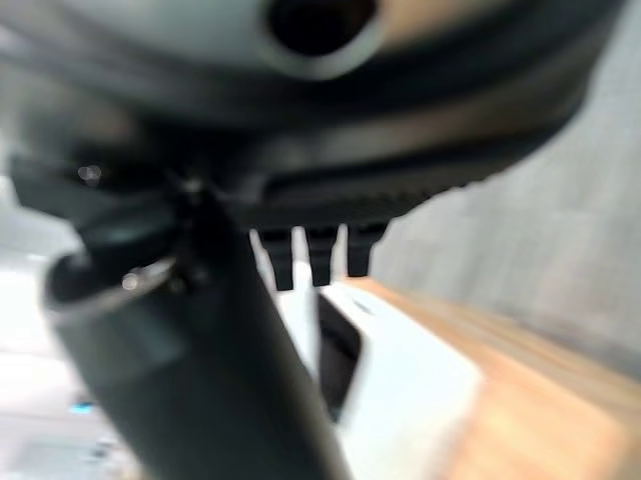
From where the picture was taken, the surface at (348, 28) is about 4.7 centimetres away.
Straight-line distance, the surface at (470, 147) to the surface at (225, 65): 5.0 centimetres.
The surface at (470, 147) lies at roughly 6.4 centimetres from the camera.
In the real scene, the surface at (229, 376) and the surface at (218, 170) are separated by 4.7 centimetres, point to point.
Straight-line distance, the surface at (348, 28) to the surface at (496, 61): 2.6 centimetres.
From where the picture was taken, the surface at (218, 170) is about 6.3 centimetres away.
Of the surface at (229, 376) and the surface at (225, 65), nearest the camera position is the surface at (225, 65).
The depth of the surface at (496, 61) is 5.2 centimetres.
